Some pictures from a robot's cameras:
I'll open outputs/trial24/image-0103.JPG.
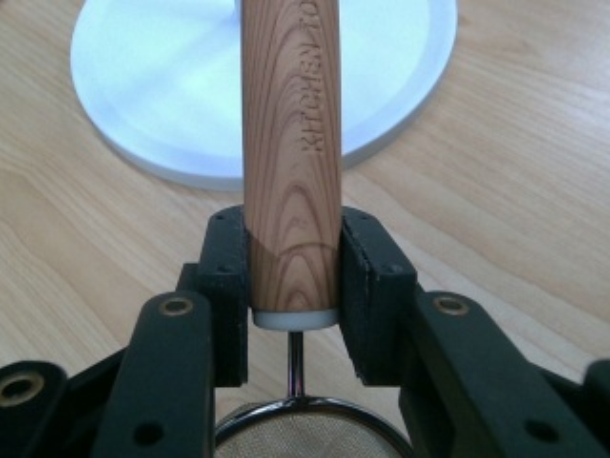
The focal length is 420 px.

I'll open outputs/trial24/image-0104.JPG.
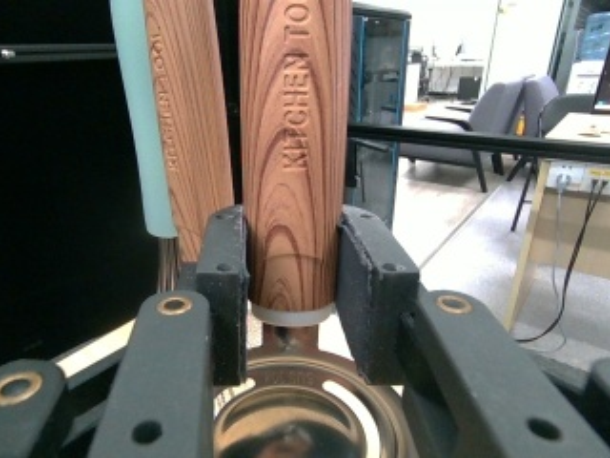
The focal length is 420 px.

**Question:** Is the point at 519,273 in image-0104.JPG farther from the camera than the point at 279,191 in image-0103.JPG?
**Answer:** Yes

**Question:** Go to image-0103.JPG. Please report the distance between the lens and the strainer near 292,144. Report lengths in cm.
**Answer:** 9.1 cm

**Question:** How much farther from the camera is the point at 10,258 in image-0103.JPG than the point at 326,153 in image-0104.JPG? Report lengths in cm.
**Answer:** 9.0 cm

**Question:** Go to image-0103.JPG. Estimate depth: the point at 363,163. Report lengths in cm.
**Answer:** 19.5 cm

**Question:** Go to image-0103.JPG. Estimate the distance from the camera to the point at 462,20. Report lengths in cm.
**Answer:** 22.9 cm

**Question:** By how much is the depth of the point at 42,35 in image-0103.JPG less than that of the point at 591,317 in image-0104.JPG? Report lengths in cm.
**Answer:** 152.2 cm

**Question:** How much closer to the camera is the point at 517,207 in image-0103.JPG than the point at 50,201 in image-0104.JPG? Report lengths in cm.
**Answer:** 83.1 cm

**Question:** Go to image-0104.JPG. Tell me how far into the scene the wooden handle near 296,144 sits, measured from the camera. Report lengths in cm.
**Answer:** 9.0 cm

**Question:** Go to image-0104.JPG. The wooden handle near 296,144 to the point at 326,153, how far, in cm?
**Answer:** 0.7 cm

